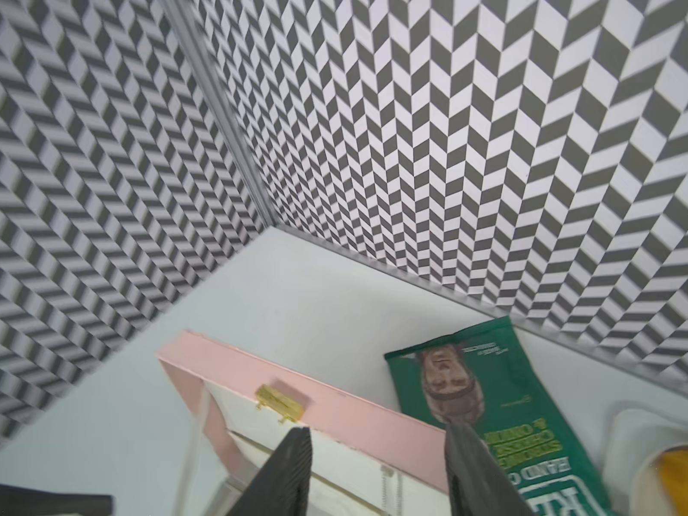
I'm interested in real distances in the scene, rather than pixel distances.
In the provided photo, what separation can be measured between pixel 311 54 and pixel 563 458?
0.55 meters

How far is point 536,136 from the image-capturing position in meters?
0.28

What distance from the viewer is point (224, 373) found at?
0.19 metres

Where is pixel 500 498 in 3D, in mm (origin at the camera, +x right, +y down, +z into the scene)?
(33, 47, 56)

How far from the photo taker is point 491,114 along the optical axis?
29.4 cm

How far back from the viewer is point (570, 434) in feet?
1.01

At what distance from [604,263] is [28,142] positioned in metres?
0.74

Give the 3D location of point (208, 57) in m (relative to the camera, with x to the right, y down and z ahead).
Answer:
(-0.237, -0.331, 0.543)

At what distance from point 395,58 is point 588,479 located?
0.47m

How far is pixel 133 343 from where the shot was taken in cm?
56.3

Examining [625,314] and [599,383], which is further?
[599,383]

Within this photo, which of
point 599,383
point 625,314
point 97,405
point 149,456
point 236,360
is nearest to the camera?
point 236,360

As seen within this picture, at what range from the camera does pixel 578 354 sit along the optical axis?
15.26 inches

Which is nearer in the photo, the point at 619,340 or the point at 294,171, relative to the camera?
the point at 619,340

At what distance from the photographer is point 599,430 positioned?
321mm

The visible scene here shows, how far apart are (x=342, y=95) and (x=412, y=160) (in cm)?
12.6

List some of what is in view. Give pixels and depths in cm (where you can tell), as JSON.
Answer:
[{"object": "green snack bag", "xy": [462, 393], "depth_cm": 36.4}, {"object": "chain", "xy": [383, 486]}]

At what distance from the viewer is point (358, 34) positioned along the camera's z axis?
1.115 ft
